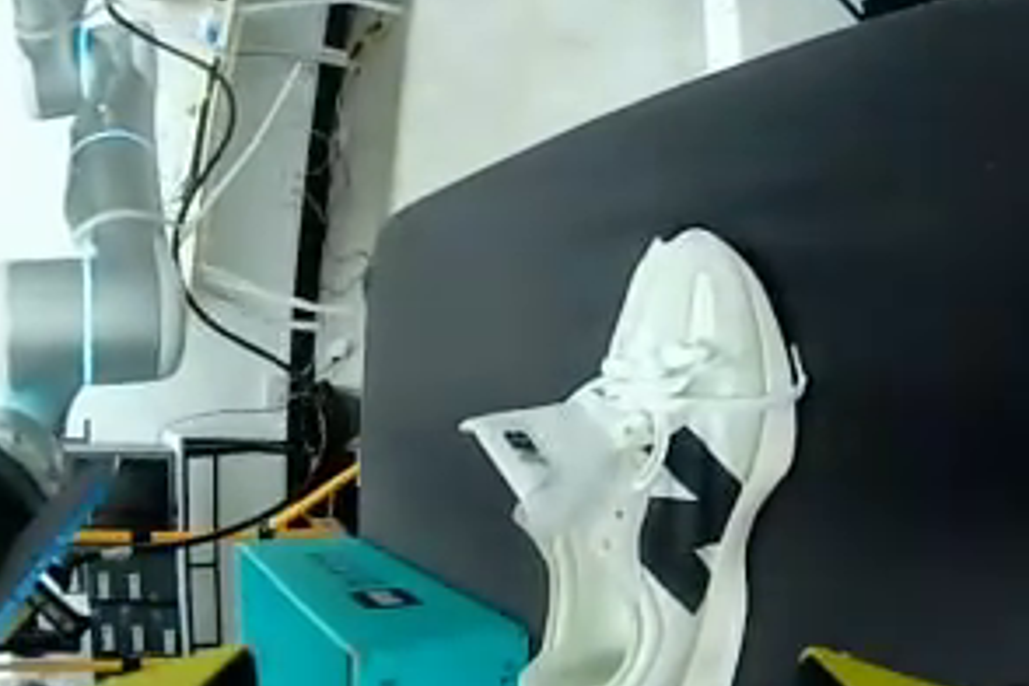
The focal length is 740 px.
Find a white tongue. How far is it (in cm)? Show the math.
Pixel: (558, 456)
Edges: (530, 410), (591, 513)
Span in pixels = √((591 - 530)² + (513 - 410)²) = 120 px
Actual span ≈ 5.8 cm
Depth = focal length · actual span / span in pixels = 740 · 5.8 / 120 = 35.8 cm
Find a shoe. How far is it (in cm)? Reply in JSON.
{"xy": [645, 474], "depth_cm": 37.2}
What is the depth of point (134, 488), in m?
2.609
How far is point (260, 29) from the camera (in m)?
3.193
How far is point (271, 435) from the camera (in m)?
3.320
